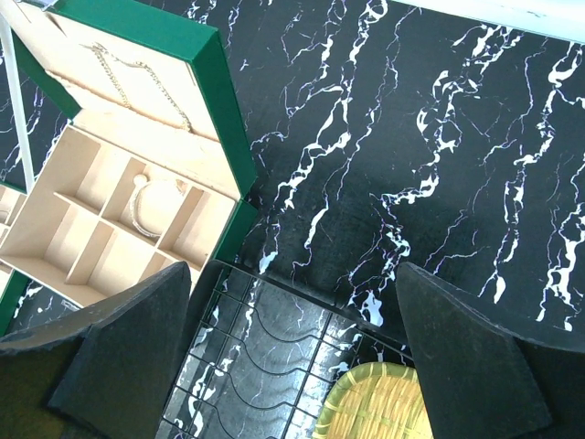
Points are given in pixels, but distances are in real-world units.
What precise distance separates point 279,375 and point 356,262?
14.5cm

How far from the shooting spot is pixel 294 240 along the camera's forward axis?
1.307ft

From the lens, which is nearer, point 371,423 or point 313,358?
point 371,423

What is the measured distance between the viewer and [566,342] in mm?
66

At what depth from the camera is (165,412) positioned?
38.9cm

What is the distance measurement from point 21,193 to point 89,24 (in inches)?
12.95

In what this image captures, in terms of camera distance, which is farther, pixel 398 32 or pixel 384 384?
pixel 398 32

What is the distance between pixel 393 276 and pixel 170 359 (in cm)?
29.1

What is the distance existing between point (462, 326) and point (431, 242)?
0.30 m

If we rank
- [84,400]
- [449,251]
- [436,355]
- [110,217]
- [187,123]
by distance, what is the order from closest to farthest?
[84,400] < [436,355] < [187,123] < [449,251] < [110,217]

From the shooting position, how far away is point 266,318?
38.9 centimetres

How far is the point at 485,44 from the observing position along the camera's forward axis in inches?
15.75

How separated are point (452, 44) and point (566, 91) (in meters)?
0.13

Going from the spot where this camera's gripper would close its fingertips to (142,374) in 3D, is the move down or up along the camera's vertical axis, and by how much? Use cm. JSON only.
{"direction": "down", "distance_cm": 2.4}

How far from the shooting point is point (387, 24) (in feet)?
1.39

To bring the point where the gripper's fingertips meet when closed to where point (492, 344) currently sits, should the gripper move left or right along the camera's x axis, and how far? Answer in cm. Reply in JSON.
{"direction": "right", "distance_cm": 4.4}

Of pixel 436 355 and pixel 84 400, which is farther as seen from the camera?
pixel 436 355

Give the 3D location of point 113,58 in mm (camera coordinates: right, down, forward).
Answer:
(-140, -127, 272)

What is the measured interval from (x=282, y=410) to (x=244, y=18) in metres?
0.47

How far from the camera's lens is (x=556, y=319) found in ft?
1.13

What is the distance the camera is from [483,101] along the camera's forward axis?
0.39 metres

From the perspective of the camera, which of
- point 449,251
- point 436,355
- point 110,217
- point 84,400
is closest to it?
point 84,400

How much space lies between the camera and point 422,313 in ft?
0.39

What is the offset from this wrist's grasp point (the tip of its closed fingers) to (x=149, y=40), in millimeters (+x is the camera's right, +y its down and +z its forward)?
(-83, -125, 56)

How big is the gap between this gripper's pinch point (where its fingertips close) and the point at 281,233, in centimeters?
25.3

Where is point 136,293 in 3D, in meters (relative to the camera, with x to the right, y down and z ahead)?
(-0.047, 0.021, 0.106)

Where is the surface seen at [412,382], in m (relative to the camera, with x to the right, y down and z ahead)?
(0.102, 0.139, 0.311)
